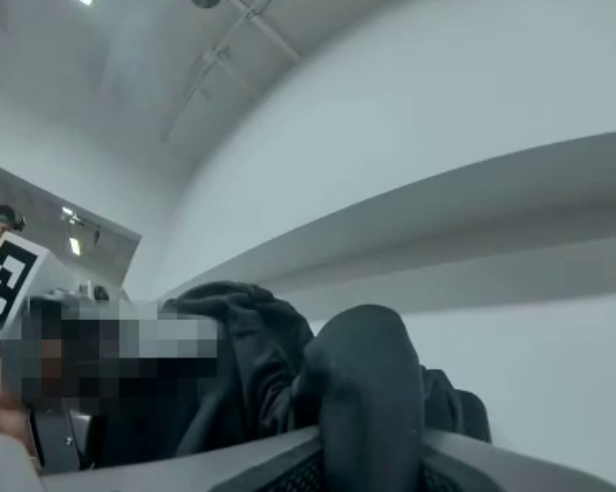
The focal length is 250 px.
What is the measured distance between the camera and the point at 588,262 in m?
0.209

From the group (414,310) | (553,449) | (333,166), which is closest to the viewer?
(553,449)

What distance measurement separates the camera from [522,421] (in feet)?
0.608

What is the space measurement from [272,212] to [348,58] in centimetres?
63.8

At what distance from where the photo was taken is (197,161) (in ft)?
8.402

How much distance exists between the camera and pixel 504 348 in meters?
0.250

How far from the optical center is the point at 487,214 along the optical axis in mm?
331

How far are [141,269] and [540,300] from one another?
2539 millimetres

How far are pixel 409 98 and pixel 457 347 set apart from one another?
1.457 feet

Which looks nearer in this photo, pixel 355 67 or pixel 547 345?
pixel 547 345

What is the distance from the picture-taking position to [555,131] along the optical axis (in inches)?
7.48

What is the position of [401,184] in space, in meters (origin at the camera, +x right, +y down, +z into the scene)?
(0.127, -0.089, 0.334)

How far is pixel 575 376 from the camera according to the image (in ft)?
0.538

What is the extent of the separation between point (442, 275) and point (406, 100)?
33.4 centimetres

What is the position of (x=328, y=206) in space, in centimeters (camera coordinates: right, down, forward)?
(3.5, -7.0, 44.3)

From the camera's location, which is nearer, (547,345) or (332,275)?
(547,345)

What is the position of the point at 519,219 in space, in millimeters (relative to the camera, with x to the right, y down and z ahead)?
(324, -55, 307)

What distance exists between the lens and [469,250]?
35.8 cm

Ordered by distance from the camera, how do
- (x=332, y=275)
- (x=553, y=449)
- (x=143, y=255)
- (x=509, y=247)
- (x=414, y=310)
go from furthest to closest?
(x=143, y=255) > (x=332, y=275) > (x=414, y=310) > (x=509, y=247) > (x=553, y=449)

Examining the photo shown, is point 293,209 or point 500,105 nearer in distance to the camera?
point 500,105

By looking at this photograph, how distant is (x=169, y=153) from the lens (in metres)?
2.579

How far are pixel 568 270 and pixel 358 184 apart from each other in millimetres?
347

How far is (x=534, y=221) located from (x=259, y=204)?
0.617 meters
